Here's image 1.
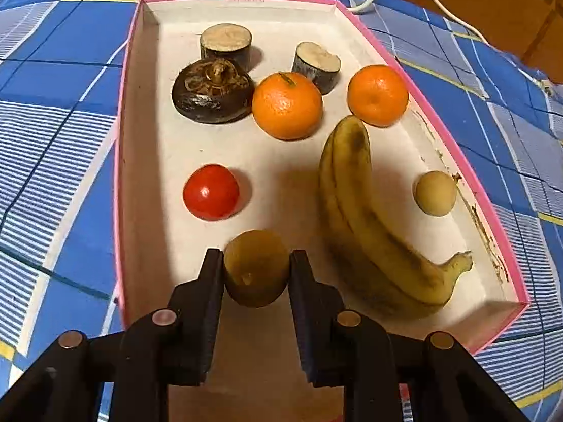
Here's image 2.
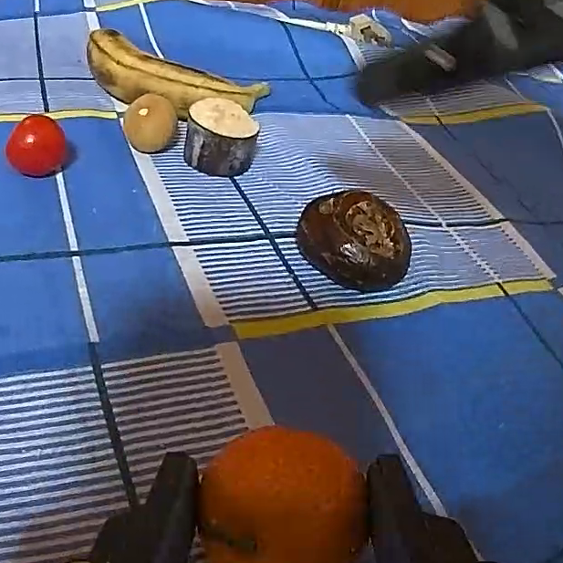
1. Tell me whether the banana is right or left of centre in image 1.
right
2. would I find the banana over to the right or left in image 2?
left
